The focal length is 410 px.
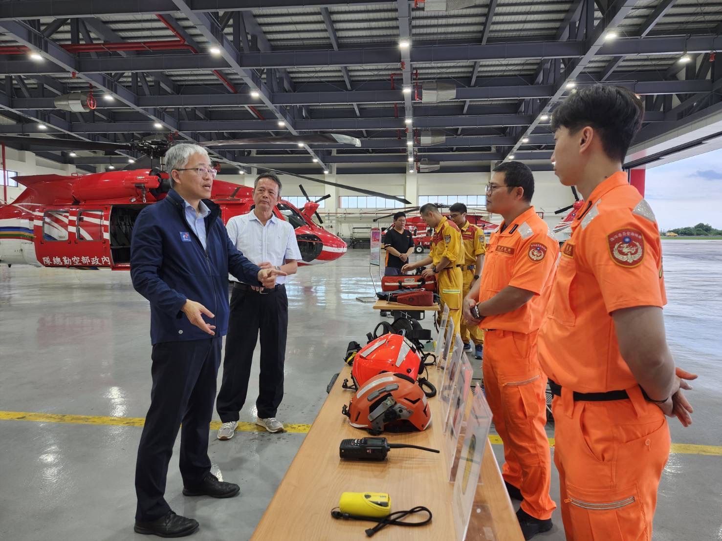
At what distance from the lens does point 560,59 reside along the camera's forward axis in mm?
11695

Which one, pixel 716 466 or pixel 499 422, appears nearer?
pixel 499 422

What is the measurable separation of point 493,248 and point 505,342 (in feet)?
1.67

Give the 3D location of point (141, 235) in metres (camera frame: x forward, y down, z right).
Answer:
(1.87, -0.16, -1.01)

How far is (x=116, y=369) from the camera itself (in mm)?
4320

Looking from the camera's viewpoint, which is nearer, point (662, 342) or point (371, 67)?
point (662, 342)

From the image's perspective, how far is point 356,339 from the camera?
5.51 meters

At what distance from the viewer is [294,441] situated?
9.37 feet

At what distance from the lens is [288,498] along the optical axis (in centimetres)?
117

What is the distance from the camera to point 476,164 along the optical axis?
88.3 ft

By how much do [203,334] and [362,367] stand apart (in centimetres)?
79

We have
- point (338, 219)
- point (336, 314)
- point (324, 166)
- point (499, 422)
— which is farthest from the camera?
point (338, 219)

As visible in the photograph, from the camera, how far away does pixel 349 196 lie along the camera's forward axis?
2831cm

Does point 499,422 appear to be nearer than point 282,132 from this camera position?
Yes

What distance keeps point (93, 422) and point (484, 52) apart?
33.8 feet

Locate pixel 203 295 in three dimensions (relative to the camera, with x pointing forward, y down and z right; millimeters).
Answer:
(2002, 121, -774)

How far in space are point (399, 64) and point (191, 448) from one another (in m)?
11.4

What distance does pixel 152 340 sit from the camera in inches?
78.2

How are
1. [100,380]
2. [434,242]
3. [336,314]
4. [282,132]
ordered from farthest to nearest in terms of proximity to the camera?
[282,132] > [336,314] > [434,242] > [100,380]

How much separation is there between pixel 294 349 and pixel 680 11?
11.3 m

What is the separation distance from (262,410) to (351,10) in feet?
30.1

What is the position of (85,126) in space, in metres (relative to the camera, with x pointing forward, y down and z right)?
(16.08, -5.68, -10.88)

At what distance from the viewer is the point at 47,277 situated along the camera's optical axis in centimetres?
1338
